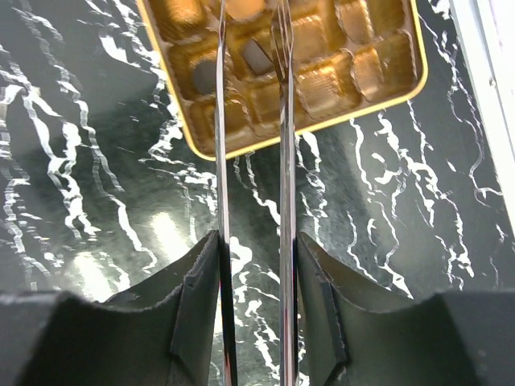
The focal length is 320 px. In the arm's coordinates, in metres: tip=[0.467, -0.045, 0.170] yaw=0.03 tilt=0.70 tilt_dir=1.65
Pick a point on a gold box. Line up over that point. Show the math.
Gold box: pixel (366, 67)
Spot straight below the gripper: (266, 188)
Error right in the image ~ 0.088 m
Error up in the image ~ 0.106 m
Image right, in the arm's axes = (cos(yaw), sin(yaw)) = (cos(0.03), sin(0.03)) = (1.000, 0.030)
Image up, in the arm's axes = (-sin(yaw), cos(yaw)) = (-0.030, 1.000)
Move = error right * image right + error up * image up = 0.088 * (1.000, 0.030) + 0.106 * (-0.030, 1.000) = (0.085, 0.109) m
New position = tip + move = (0.467, -0.045) + (0.085, 0.109) = (0.552, 0.064) m
Length of the move = sqrt(0.085**2 + 0.109**2) = 0.138 m
Lined up before moving (within 0.02 m)? 0.138 >= 0.02, so no
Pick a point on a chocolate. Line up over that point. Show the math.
Chocolate: pixel (256, 56)
Spot straight below the gripper: (266, 188)
Error right in the image ~ -0.007 m
Error up in the image ~ 0.115 m
Image right, in the arm's axes = (cos(yaw), sin(yaw)) = (cos(0.03), sin(0.03)) = (1.000, 0.030)
Image up, in the arm's axes = (-sin(yaw), cos(yaw)) = (-0.030, 1.000)
Move = error right * image right + error up * image up = -0.007 * (1.000, 0.030) + 0.115 * (-0.030, 1.000) = (-0.010, 0.115) m
New position = tip + move = (0.467, -0.045) + (-0.010, 0.115) = (0.457, 0.070) m
Length of the move = sqrt((-0.010)**2 + 0.115**2) = 0.115 m
Lined up before moving (within 0.02 m)? 0.115 >= 0.02, so no
